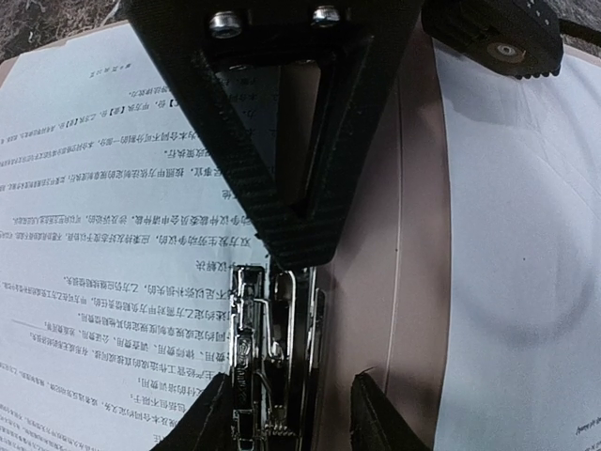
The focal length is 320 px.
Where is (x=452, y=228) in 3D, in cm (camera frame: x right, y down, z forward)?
(5.4, 0.1, 10.0)

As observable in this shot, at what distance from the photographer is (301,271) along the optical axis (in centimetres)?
10.1

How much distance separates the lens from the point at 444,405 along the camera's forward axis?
91 mm

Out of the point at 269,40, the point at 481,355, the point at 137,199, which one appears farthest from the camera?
the point at 137,199

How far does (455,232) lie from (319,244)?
50 mm

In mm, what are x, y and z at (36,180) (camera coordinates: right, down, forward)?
(-124, -22, 120)

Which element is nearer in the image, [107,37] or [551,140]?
[551,140]

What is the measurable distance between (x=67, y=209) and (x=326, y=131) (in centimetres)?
11.3

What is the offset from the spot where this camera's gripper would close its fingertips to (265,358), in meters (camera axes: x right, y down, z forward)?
(-0.009, -0.010, 0.003)

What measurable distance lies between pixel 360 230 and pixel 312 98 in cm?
5.1

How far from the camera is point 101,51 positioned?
5.05 inches

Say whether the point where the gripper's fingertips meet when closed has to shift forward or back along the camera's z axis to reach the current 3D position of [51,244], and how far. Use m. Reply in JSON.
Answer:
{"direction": "forward", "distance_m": 0.020}

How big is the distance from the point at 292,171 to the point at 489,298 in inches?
3.23

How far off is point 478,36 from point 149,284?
0.144 meters

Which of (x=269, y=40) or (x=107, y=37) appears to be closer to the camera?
(x=269, y=40)

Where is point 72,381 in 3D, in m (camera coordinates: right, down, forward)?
(-0.094, 0.066, 0.104)

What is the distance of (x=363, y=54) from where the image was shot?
0.065 meters

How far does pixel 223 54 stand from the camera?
0.224 ft

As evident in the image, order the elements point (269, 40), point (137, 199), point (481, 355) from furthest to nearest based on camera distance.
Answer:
point (137, 199) → point (481, 355) → point (269, 40)

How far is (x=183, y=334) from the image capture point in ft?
0.340

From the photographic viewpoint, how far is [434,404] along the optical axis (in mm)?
92

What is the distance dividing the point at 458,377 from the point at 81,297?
0.478ft

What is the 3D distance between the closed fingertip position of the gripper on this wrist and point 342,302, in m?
0.032

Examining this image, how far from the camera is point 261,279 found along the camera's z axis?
0.101 m

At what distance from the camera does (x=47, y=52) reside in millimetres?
136

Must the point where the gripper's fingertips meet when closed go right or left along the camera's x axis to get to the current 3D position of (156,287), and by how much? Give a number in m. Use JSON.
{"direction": "left", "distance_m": 0.049}
